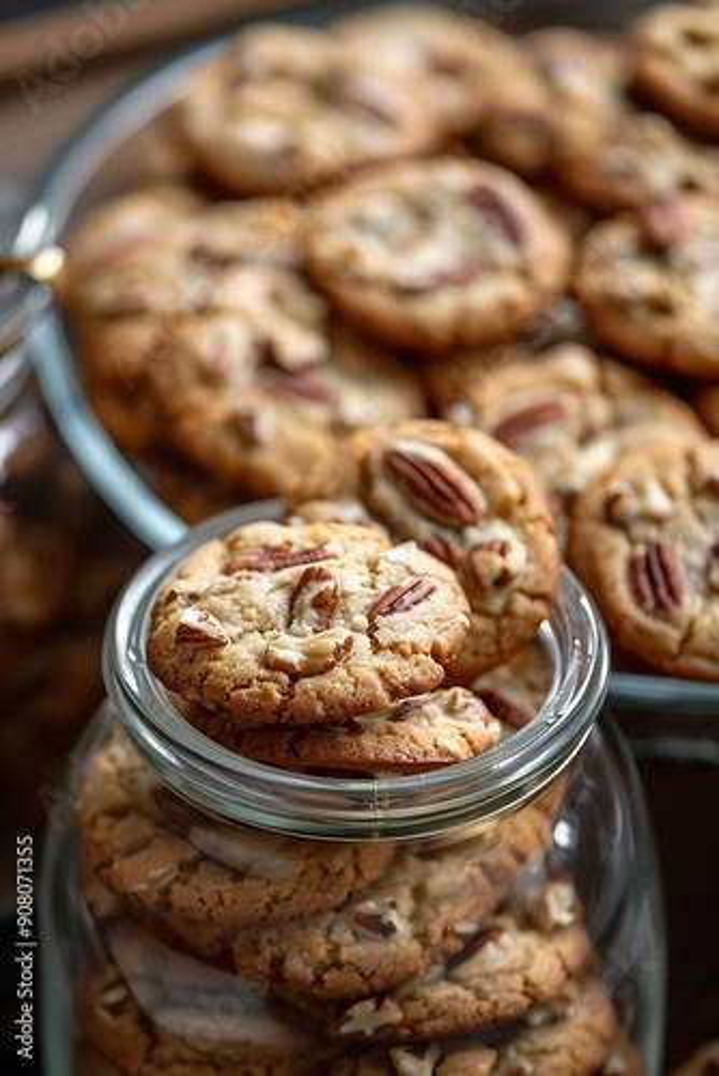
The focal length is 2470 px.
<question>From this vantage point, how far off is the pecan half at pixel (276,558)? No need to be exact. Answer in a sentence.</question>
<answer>The pecan half at pixel (276,558) sits about 52 cm away.</answer>
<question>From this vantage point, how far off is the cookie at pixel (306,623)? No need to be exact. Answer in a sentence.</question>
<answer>The cookie at pixel (306,623) sits about 50 cm away.</answer>
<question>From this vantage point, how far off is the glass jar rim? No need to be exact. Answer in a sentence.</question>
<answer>The glass jar rim sits about 49 cm away.</answer>
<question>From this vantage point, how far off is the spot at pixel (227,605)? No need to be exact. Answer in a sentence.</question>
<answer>The spot at pixel (227,605) sits about 51 cm away.</answer>
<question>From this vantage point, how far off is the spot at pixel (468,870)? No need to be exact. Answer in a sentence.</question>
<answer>The spot at pixel (468,870) sits about 52 cm away.</answer>
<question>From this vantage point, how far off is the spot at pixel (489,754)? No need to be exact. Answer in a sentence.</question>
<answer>The spot at pixel (489,754) sits about 50 cm away.</answer>
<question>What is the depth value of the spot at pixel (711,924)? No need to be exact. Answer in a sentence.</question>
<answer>It's roughly 66 cm from the lens.</answer>
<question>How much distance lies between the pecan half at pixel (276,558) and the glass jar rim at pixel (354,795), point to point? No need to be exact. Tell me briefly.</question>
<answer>Estimated: 6 cm.</answer>
